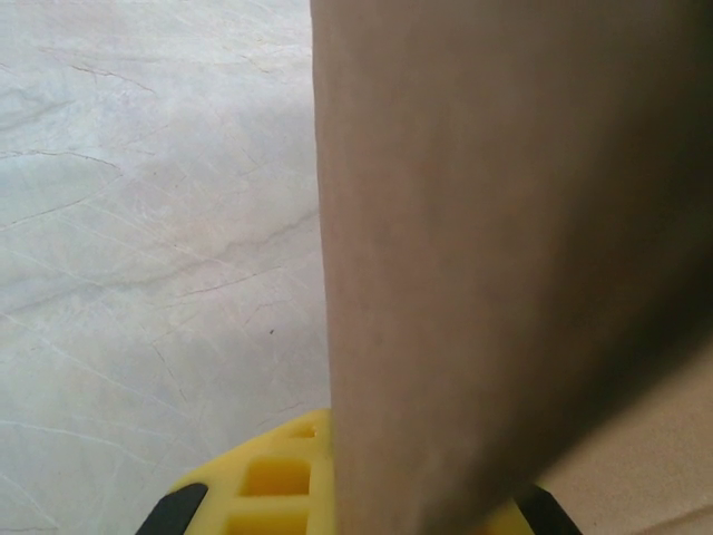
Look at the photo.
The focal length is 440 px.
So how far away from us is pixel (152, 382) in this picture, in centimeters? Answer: 15.6 centimeters
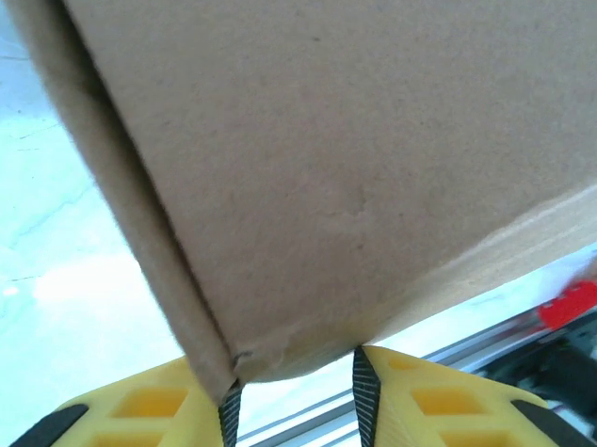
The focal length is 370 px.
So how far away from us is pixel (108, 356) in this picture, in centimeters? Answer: 18.7 centimeters
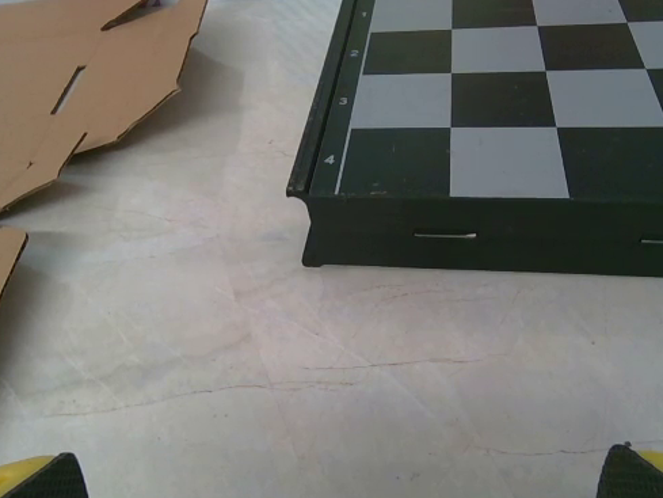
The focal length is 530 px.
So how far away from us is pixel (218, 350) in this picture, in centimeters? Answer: 20.3 centimeters
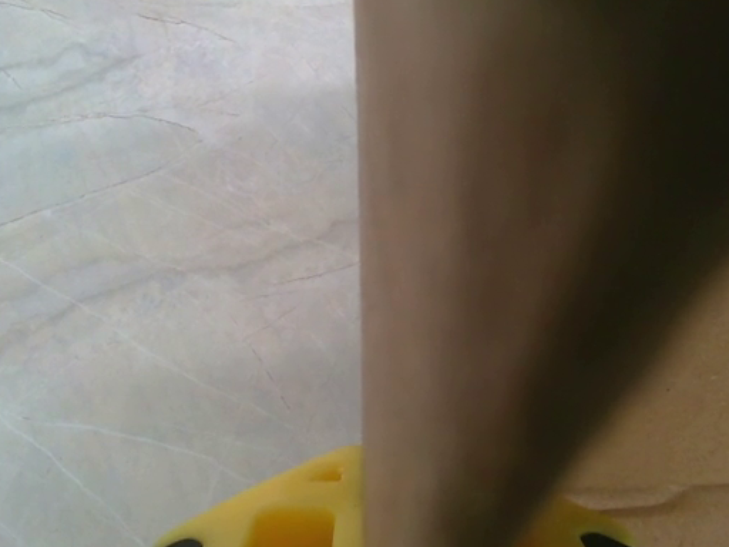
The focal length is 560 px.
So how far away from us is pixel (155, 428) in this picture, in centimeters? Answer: 16.2 centimeters
